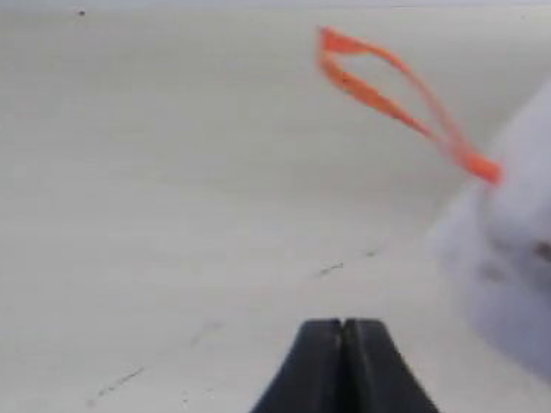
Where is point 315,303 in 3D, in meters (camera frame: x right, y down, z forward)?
(0.021, 0.050, 0.372)

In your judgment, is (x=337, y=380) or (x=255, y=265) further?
(x=255, y=265)

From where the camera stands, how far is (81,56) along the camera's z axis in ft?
2.027

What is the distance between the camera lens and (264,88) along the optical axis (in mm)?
558

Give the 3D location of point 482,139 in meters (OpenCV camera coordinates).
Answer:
(0.142, -0.046, 0.482)

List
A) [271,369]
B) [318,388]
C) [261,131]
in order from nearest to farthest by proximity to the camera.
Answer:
[318,388] < [271,369] < [261,131]

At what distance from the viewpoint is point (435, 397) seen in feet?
1.052

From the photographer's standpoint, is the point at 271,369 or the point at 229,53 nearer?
the point at 271,369

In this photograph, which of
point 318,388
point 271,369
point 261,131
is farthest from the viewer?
point 261,131

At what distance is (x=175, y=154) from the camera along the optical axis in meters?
0.492

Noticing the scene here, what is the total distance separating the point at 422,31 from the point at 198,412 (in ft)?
1.377

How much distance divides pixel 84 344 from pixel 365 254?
5.97 inches

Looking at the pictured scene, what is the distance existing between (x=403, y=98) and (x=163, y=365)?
0.925 feet

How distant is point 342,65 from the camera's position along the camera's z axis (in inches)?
22.75

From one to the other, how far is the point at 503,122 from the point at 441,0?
209mm

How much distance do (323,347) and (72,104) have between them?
48.7 cm

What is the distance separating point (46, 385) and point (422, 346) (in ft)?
0.573

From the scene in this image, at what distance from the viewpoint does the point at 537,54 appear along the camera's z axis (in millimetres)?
577

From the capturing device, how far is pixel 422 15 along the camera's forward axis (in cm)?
65.0

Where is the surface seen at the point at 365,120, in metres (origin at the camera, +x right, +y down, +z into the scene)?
(0.064, -0.061, 0.511)

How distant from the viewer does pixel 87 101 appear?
555 millimetres

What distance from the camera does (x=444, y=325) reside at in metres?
0.353

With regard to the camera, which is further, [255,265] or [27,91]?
[27,91]
